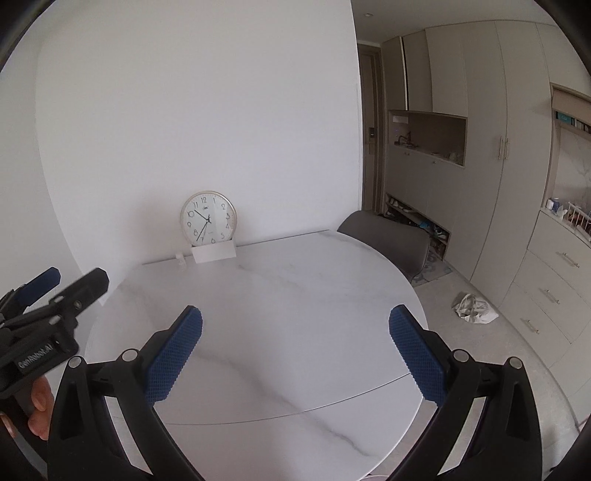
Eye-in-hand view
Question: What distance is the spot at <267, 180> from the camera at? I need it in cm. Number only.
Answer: 96.0

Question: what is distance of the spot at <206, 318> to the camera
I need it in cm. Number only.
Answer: 68.9

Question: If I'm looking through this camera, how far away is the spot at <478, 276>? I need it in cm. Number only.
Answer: 152.6

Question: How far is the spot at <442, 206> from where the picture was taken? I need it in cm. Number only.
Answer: 190.0

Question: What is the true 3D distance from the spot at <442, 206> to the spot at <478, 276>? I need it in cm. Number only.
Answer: 77.8

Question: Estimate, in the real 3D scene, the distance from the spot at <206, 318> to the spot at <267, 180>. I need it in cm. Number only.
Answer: 61.3

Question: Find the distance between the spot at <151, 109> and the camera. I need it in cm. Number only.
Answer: 66.8

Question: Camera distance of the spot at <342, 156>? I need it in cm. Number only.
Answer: 99.0

